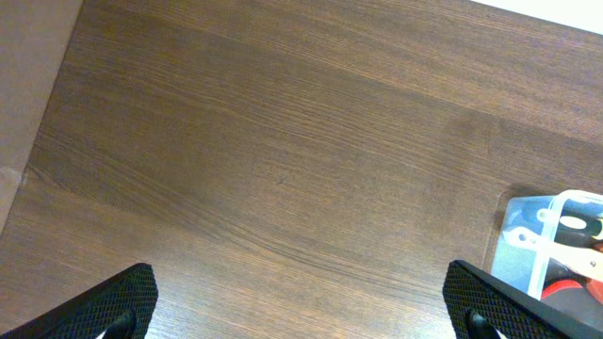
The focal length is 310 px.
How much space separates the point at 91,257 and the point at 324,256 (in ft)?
1.068

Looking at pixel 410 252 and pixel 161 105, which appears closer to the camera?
pixel 410 252

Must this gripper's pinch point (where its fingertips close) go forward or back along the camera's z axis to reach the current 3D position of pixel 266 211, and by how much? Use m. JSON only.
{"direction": "forward", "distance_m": 0.323}

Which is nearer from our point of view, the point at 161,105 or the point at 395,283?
the point at 395,283

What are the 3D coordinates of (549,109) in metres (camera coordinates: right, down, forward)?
(0.332, -0.082, 0.408)

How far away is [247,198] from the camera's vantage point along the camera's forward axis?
0.420 metres

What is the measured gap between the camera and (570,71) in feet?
1.345

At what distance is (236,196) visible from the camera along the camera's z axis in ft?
1.382

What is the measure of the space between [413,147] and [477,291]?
356mm

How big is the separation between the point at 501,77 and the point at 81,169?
1.974ft

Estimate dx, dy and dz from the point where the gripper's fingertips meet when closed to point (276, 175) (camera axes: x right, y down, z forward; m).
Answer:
(-0.036, -0.027, 0.325)

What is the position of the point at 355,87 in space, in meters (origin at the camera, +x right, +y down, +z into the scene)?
(0.072, -0.115, 0.423)

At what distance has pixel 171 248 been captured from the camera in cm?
42.1

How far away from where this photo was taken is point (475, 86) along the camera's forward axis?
1.361ft

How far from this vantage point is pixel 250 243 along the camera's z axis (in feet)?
1.366

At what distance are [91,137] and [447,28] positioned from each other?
52.6 centimetres

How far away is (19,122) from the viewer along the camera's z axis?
435mm

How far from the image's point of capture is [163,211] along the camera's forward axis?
0.424 m

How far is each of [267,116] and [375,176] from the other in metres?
0.170

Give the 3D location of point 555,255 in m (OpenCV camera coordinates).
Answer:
(0.323, 0.109, 0.388)

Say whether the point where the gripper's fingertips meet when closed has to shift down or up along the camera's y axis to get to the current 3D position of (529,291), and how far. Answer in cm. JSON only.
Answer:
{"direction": "down", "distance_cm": 9.1}

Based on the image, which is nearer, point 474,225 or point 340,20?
point 474,225

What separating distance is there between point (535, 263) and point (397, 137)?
0.680 feet

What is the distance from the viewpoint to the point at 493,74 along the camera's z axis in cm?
41.5

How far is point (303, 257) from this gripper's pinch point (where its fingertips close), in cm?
32.7
